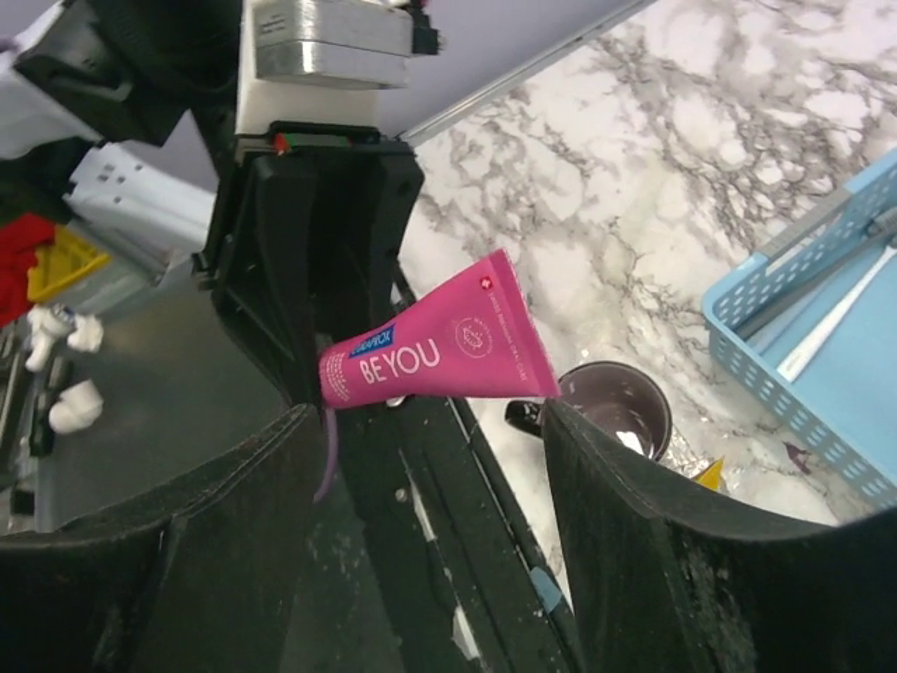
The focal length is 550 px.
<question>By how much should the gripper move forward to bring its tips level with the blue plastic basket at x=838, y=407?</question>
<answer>15 centimeters</answer>
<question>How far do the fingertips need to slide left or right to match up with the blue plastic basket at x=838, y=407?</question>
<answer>Right by 30 centimeters</answer>
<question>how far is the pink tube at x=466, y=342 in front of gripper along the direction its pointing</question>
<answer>3 centimeters</answer>
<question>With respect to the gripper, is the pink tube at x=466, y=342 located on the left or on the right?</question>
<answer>Right</answer>
